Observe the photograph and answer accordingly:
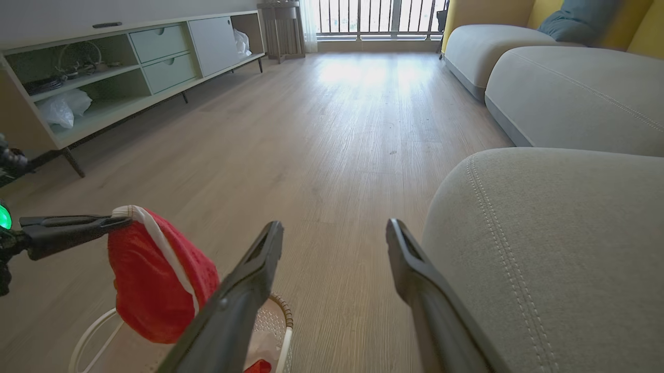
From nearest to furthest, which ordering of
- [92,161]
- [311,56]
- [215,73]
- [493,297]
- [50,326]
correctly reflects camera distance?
[493,297] < [50,326] < [92,161] < [215,73] < [311,56]

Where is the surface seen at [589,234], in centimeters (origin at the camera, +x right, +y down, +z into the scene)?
(23.6, 4.5, 22.7)

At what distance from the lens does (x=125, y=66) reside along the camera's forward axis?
1175 millimetres

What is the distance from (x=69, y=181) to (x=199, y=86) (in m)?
1.313

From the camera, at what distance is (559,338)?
0.573ft

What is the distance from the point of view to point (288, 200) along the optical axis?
85.4cm

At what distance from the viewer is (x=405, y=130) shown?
1239 millimetres

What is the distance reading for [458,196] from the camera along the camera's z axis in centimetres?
37.2

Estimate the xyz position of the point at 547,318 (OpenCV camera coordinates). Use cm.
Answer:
(16.3, 10.1, 18.8)

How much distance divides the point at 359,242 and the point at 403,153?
520mm

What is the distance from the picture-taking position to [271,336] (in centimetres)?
40.4

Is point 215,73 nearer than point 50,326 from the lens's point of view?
No

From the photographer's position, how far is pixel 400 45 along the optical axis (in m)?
2.899

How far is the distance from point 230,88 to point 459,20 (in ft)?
6.317

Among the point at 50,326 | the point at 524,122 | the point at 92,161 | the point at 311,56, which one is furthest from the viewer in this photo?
the point at 311,56

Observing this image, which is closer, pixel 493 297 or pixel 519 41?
pixel 493 297

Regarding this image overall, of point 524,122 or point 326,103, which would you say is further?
point 326,103

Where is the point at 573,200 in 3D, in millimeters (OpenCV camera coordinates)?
(258, 16, 266)

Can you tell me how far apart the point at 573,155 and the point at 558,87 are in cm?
63.7

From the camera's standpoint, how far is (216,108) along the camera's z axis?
1633 millimetres

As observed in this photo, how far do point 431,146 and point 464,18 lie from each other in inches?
64.92

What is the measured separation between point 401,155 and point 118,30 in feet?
4.391

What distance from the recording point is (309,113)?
148.1 cm
